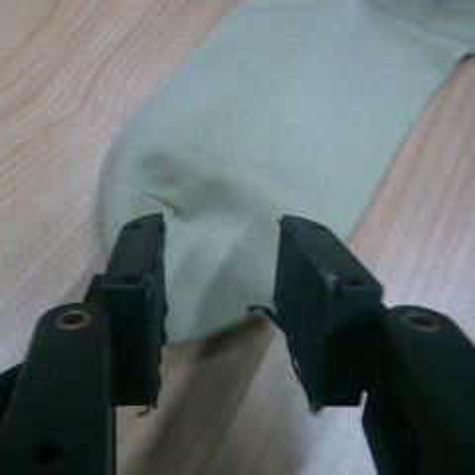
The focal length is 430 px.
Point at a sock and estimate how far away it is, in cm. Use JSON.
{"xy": [262, 137], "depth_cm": 12.3}
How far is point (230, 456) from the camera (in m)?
0.102
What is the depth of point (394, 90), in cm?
14.8
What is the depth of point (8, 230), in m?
0.124
